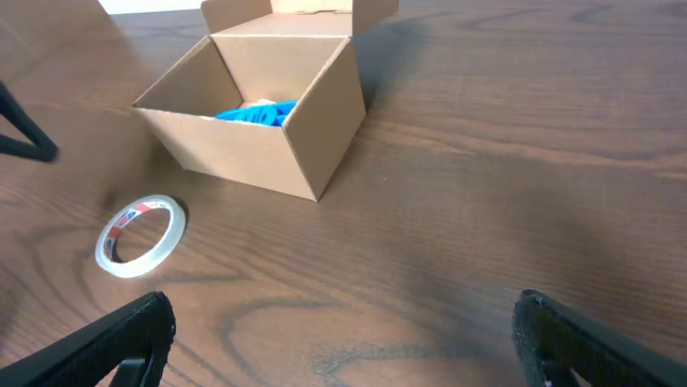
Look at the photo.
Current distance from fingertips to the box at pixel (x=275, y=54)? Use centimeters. 36.7 centimetres
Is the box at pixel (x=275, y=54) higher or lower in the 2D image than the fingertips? higher
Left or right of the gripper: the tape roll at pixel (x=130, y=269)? left
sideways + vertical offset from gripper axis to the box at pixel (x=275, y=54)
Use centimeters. left 7.7 centimetres, up 4.9 centimetres
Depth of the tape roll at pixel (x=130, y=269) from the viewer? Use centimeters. 34.3 centimetres
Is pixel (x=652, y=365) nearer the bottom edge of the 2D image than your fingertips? yes
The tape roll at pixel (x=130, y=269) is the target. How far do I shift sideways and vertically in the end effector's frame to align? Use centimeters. left 21.0 centimetres, down 14.1 centimetres
